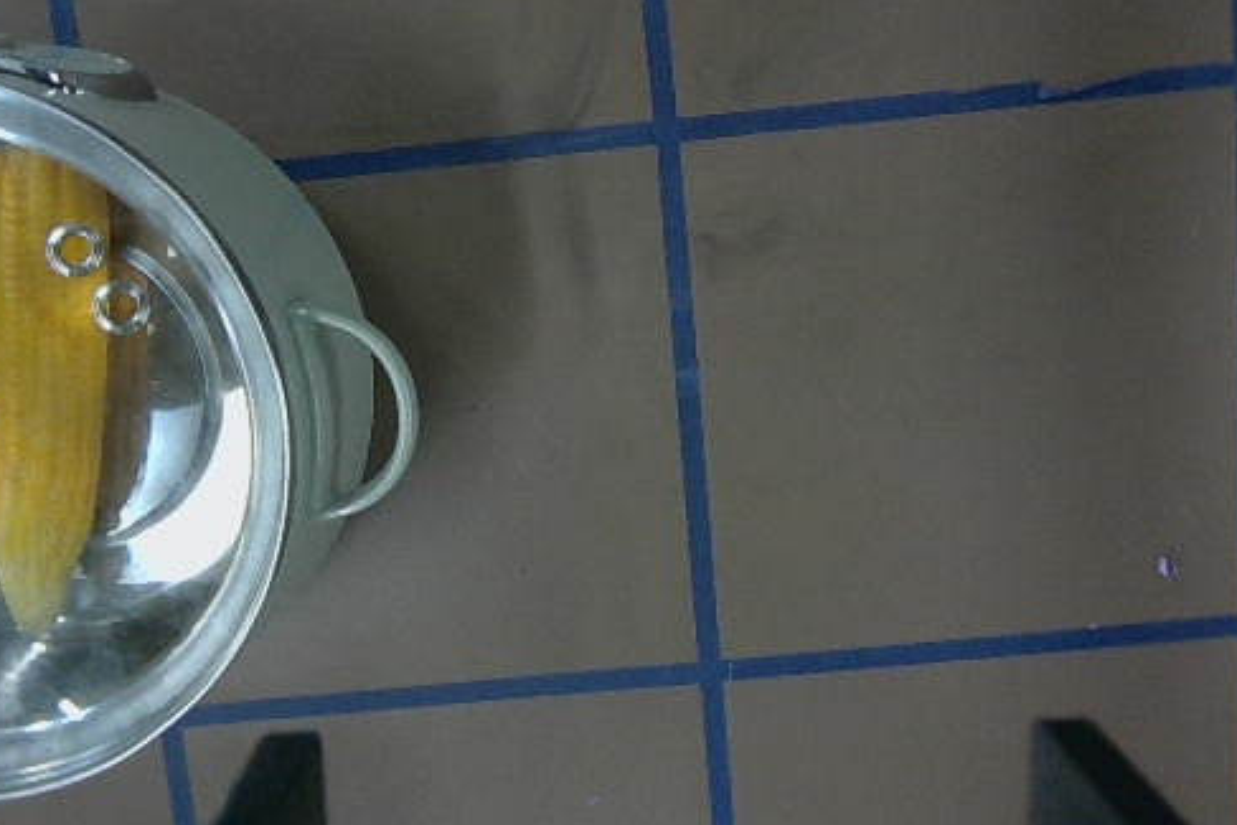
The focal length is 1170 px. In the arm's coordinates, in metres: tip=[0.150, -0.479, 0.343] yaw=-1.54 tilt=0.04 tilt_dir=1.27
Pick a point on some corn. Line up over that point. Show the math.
Corn: at (29, 336)
Where the gripper would land: (637, 387)
Gap right in the picture ≈ -0.212 m
Gap up in the picture ≈ 0.036 m
Picture right, in the arm's axes = (cos(yaw), sin(yaw)) = (cos(-1.54), sin(-1.54)) = (0.031, -1.000)
Picture up, in the arm's axes = (-sin(yaw), cos(yaw)) = (1.000, 0.031)
Move = gap right × picture right + gap up × picture up = -0.212 × (0.031, -1.000) + 0.036 × (1.000, 0.031) = (0.029, 0.213) m
New position = tip + move = (0.150, -0.479) + (0.029, 0.213) = (0.179, -0.266) m
Distance to move = √(0.029² + 0.213²) = 0.215 m
Already lined up (within 0.02 m)? 0.215 ≥ 0.02, so no
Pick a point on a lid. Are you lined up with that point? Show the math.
Lid: at (29, 483)
Where the gripper would land: (637, 387)
Gap right in the picture ≈ -0.218 m
Gap up in the picture ≈ -0.017 m
Picture right, in the arm's axes = (cos(yaw), sin(yaw)) = (cos(-1.54), sin(-1.54)) = (0.031, -1.000)
Picture up, in the arm's axes = (-sin(yaw), cos(yaw)) = (1.000, 0.031)
Move = gap right × picture right + gap up × picture up = -0.218 × (0.031, -1.000) + (-0.017) × (1.000, 0.031) = (-0.024, 0.217) m
New position = tip + move = (0.150, -0.479) + (-0.024, 0.217) = (0.126, -0.262) m
Distance to move = √((-0.024)² + 0.217²) = 0.218 m
Lined up (within 0.02 m)? 0.218 ≥ 0.02, so no
